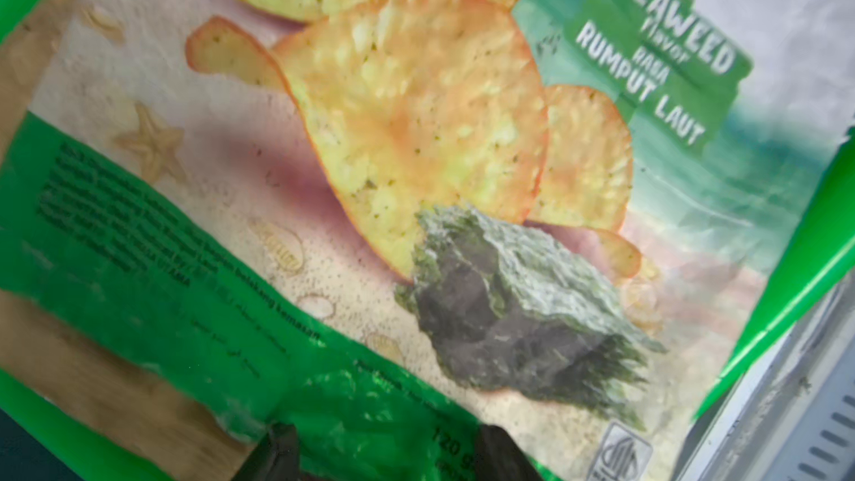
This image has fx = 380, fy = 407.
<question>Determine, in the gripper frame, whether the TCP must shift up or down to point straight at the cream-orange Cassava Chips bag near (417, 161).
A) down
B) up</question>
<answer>B)</answer>
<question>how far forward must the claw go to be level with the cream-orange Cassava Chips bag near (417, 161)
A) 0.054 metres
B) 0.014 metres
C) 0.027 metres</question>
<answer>C)</answer>
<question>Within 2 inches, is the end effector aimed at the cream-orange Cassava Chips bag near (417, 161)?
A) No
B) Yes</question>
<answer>A)</answer>
